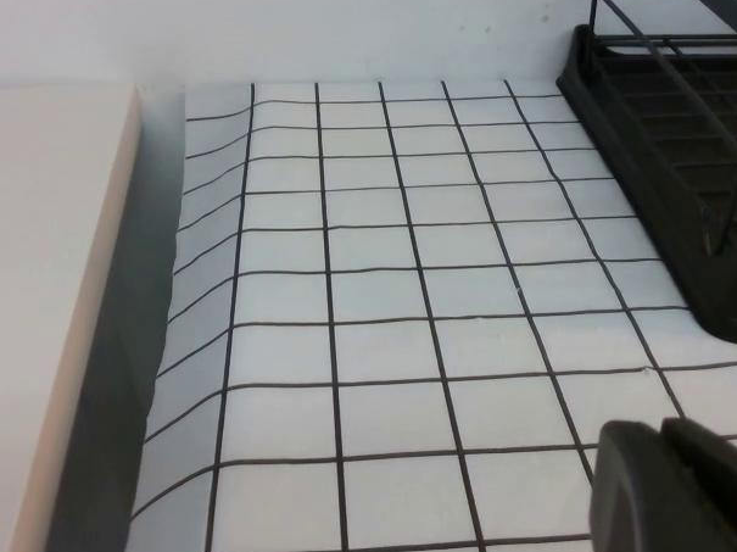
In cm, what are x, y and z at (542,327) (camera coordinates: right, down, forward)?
(7.8, 2.3, 33.1)

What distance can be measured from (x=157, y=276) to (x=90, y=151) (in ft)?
0.473

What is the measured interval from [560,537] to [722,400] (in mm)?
100

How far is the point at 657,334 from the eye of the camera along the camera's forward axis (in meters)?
0.329

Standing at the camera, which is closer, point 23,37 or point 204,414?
point 204,414

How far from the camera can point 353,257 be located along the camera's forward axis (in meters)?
0.368

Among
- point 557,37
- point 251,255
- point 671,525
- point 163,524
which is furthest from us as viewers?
point 557,37

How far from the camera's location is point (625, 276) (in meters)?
0.361

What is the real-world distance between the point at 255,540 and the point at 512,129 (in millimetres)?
318

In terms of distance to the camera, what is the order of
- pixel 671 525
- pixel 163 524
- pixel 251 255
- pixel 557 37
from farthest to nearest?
pixel 557 37, pixel 251 255, pixel 163 524, pixel 671 525

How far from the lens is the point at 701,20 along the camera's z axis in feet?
1.743

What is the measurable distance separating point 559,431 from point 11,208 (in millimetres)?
301

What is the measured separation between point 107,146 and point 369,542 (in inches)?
12.09

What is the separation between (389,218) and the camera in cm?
39.5

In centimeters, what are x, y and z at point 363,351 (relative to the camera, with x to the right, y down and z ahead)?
(-0.2, 3.2, 31.7)

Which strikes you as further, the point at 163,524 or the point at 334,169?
the point at 334,169

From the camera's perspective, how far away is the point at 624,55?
51.5cm

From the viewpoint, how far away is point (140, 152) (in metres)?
0.545

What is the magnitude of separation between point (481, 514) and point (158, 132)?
1.274 ft

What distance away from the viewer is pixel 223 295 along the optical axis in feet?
1.143

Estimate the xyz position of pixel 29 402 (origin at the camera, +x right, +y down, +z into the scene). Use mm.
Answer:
(-133, 50, 294)

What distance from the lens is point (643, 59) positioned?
51.4 centimetres
